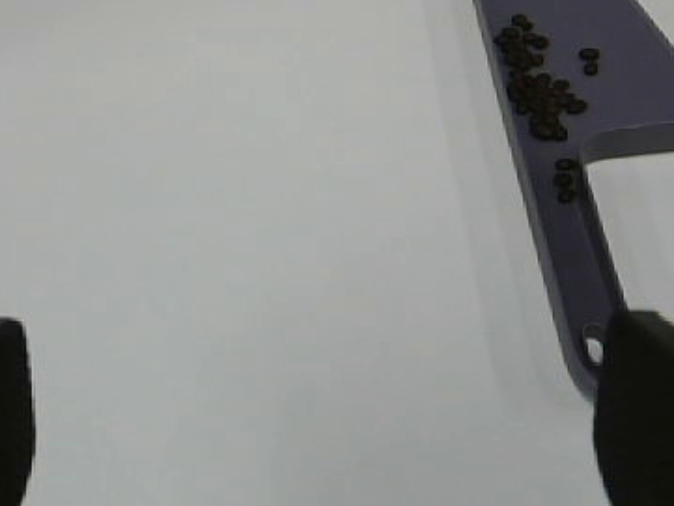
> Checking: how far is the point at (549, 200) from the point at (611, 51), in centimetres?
11.2 cm
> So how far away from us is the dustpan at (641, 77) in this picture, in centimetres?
49.0 cm
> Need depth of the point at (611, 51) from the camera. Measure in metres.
0.504 m
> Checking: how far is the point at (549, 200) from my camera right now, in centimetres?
45.0 cm
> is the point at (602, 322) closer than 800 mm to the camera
yes
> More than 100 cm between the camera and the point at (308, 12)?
no
